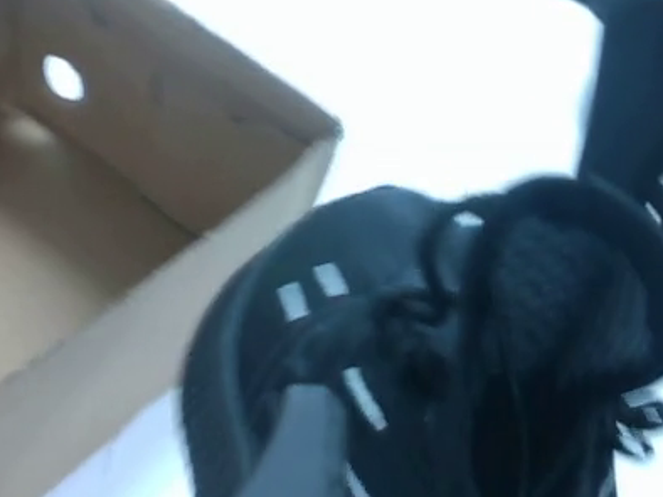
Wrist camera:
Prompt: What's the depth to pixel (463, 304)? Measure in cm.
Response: 16.6 centimetres

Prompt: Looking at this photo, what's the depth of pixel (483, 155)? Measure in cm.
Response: 68.3 centimetres

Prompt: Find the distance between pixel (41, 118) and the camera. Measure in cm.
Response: 56.5 centimetres

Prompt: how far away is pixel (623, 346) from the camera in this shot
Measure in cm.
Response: 16.7 centimetres

